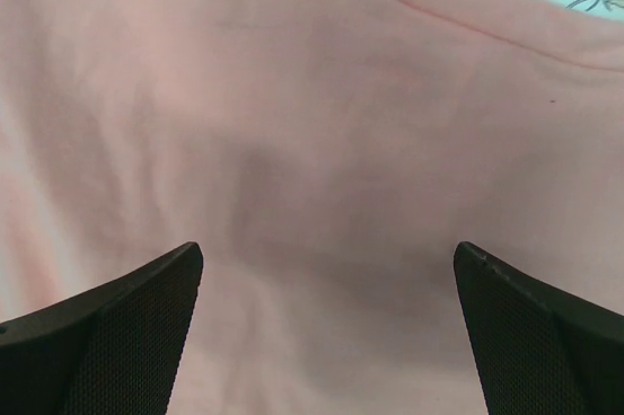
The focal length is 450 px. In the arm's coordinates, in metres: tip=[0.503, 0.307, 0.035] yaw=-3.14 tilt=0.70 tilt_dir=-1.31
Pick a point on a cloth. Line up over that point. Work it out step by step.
Cloth: at (287, 94)
Spot straight below the gripper: (336, 238)
Offset right in the picture ≈ -0.018 m
Offset up in the picture ≈ 0.052 m
Picture right, in the arm's axes = (cos(yaw), sin(yaw)) = (cos(-3.14), sin(-3.14)) = (-1.000, -0.002)
Picture up, in the arm's axes = (-sin(yaw), cos(yaw)) = (0.002, -1.000)
Move = offset right * picture right + offset up * picture up = -0.018 * (-1.000, -0.002) + 0.052 * (0.002, -1.000) = (0.018, -0.052) m
Goal = tip + move = (0.503, 0.307) + (0.018, -0.052) = (0.521, 0.255) m
Distance to move = sqrt(0.018^2 + (-0.052)^2) = 0.055 m
Lined up to begin with (within 0.02 m)? 0.055 >= 0.02, so no
